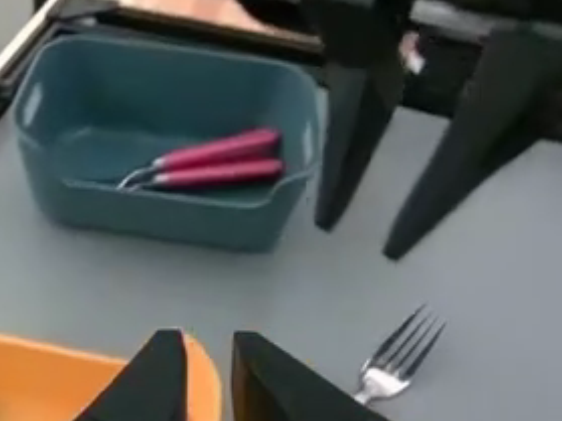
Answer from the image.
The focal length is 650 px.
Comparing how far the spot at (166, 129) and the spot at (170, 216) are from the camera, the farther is the spot at (166, 129).
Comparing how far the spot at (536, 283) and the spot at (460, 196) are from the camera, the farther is the spot at (536, 283).
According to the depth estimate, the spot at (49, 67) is eighteen inches from the camera.
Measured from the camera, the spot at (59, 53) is nineteen inches away.
